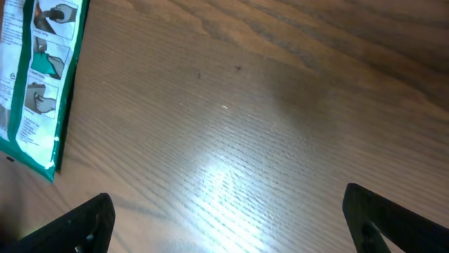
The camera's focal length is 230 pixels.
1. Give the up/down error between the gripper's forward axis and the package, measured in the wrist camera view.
0.069m up
